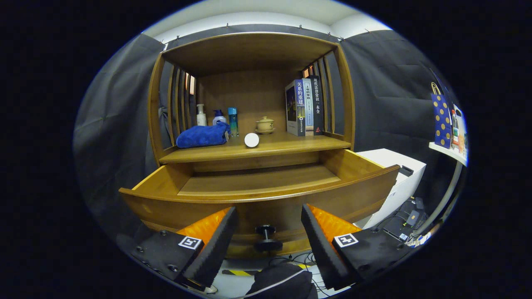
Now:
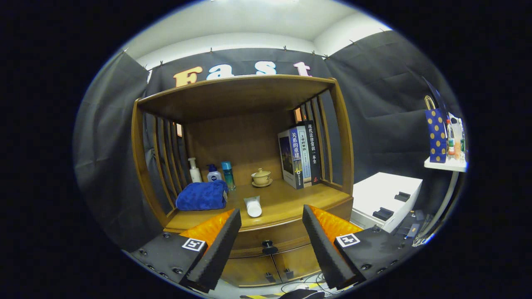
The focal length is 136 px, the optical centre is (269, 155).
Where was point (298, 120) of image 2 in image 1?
[305, 77]
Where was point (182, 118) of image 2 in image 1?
[197, 70]
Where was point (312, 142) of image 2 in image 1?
[317, 94]
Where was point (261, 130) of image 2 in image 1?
[269, 84]
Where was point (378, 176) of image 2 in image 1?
[382, 151]
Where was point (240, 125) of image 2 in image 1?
[250, 78]
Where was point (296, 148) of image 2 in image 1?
[300, 95]
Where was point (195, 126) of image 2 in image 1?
[208, 79]
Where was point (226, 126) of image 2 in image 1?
[237, 79]
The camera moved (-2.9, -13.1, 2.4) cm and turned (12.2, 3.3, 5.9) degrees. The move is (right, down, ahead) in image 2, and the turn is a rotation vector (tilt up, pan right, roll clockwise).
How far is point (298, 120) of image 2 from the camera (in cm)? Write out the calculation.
Match in image 1: (305, 77)
Lens distortion: too large to triangulate
Depth by eye ≈ 67.5 cm
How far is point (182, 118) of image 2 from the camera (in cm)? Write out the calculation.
Match in image 1: (197, 70)
Lens distortion: too large to triangulate
Depth by eye ≈ 46.3 cm
